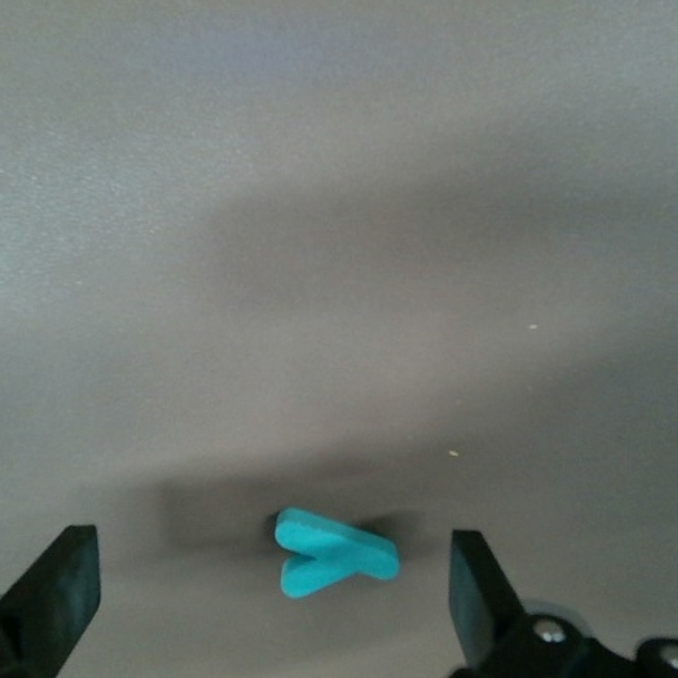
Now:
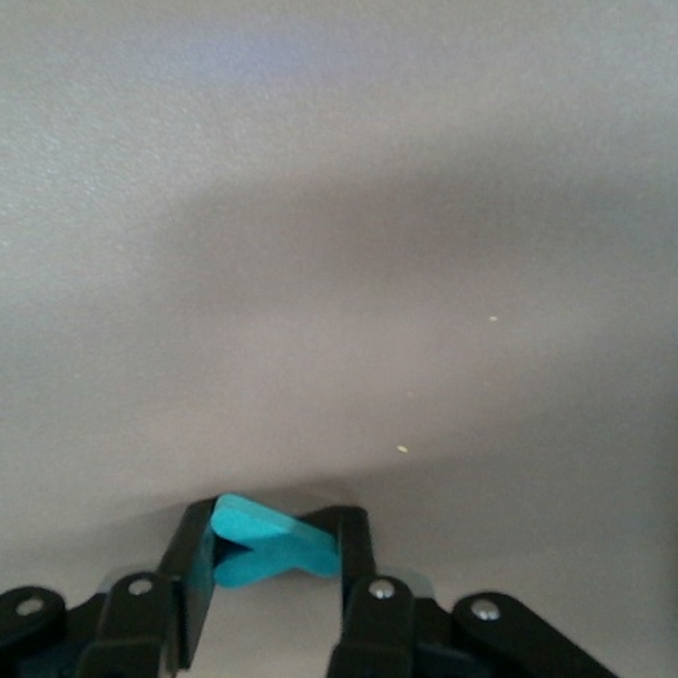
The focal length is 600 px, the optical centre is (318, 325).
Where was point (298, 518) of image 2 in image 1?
[357, 526]
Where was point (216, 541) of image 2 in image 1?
[282, 547]
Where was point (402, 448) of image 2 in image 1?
[453, 453]
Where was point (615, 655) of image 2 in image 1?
hidden
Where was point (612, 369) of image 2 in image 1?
[647, 368]
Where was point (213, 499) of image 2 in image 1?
[274, 514]
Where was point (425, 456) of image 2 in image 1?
[474, 458]
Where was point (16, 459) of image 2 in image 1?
[91, 479]
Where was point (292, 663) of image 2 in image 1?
[356, 662]
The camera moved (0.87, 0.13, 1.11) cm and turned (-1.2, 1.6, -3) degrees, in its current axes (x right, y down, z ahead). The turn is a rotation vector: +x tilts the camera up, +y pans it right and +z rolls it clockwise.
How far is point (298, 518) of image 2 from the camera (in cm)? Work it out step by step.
Match in image 1: (357, 526)
Lens distortion: small
With the camera's turn undone = (357, 526) rotated by (1.2, -1.6, 3) degrees = (330, 513)
Parallax in x = 330 - 298 = 32 px
Pixels from centre = 330 - 318 = 12 px
Depth = (focal length * move right - pixels from centre * move ahead) / parallax = (600 * 0.87 - 12 * 1.11) / 32 = (522 - 13.32) / 32 = 508.68 / 32 = 15.9 cm
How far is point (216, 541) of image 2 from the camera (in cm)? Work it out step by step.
Match in image 1: (282, 547)
Lens distortion: small
With the camera's turn undone = (282, 547) rotated by (1.2, -1.6, 3) degrees = (254, 531)
Parallax in x = 254 - 216 = 38 px
Pixels from centre = 254 - 318 = -64 px
Depth = (focal length * move right - pixels from centre * move ahead) / parallax = (600 * 0.87 - (-64) * 1.11) / 38 = (522 - (-71.04)) / 38 = 593.04 / 38 = 15.6 cm
